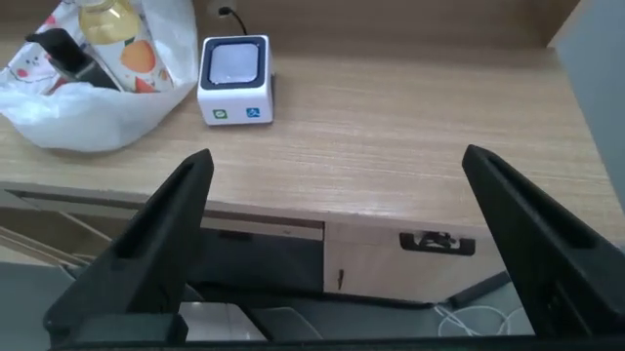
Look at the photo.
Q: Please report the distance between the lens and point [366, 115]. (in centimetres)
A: approx. 46 centimetres
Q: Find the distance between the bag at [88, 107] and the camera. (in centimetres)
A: approx. 38 centimetres
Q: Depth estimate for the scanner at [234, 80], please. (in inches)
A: approx. 16 inches
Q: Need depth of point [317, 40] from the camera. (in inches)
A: approx. 22 inches
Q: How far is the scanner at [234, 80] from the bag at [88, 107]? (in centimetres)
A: approx. 17 centimetres
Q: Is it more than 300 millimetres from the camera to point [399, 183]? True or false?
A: true
